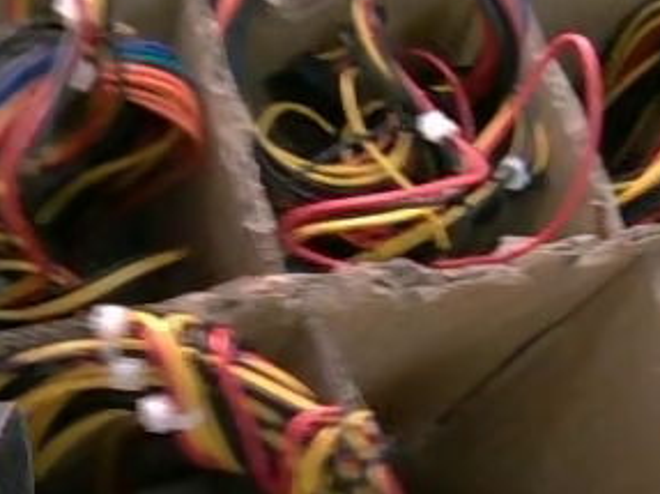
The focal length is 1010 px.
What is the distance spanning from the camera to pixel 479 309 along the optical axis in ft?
0.74

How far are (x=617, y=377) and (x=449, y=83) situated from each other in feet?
0.29

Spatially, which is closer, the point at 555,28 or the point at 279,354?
the point at 279,354

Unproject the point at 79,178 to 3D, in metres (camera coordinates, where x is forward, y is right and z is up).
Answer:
(0.238, -0.059, 0.016)

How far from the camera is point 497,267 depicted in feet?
0.71

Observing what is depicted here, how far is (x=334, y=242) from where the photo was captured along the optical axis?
8.76 inches

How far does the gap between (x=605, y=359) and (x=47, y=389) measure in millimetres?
140

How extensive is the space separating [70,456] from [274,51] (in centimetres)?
11.3

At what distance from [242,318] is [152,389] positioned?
0.03m

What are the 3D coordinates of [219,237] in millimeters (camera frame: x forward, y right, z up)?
(224, -25, 2)

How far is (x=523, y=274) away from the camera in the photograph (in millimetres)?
220

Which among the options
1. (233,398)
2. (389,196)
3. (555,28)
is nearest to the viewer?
(233,398)

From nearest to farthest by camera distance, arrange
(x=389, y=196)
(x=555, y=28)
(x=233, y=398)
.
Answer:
(x=233, y=398), (x=389, y=196), (x=555, y=28)

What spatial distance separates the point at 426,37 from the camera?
0.27 m

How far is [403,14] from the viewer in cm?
26.6

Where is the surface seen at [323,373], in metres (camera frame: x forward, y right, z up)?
(0.194, -0.002, -0.025)

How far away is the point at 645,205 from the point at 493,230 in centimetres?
3.7

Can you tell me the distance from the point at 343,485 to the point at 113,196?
113 mm

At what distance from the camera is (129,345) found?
166mm

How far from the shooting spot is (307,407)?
0.536 ft

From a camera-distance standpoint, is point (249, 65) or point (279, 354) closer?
point (279, 354)

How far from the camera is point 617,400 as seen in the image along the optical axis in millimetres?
249

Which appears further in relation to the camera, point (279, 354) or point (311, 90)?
point (311, 90)
